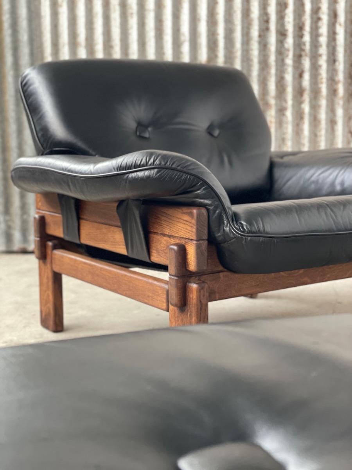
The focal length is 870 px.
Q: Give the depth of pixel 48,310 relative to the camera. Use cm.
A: It's about 262.7 cm away.
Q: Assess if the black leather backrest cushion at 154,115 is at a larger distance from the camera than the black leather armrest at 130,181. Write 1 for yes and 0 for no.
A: 1
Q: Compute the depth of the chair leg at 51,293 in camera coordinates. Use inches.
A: Looks like 103.7 in.
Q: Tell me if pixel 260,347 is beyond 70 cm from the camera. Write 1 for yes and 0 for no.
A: 1
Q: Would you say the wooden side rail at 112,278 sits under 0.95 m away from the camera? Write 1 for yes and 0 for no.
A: 0
